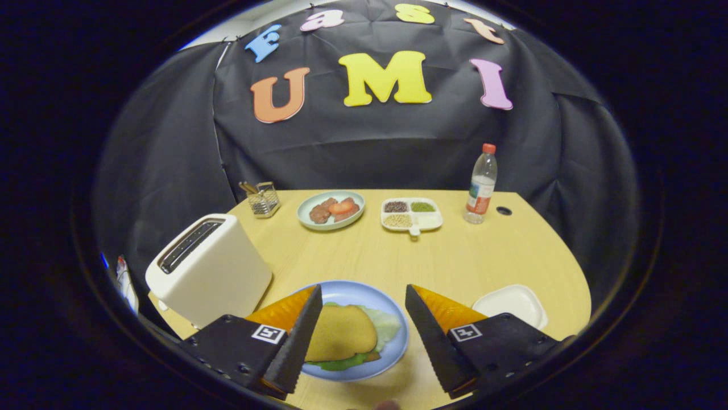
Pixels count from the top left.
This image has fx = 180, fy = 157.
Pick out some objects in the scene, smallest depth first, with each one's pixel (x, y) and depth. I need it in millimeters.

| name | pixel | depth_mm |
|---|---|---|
| blue plate | [340, 292] | 273 |
| plastic bottle | [484, 176] | 370 |
| white divided tray | [418, 221] | 451 |
| metal wire basket | [264, 204] | 511 |
| brown meat patty | [320, 214] | 516 |
| tomato slice | [341, 208] | 523 |

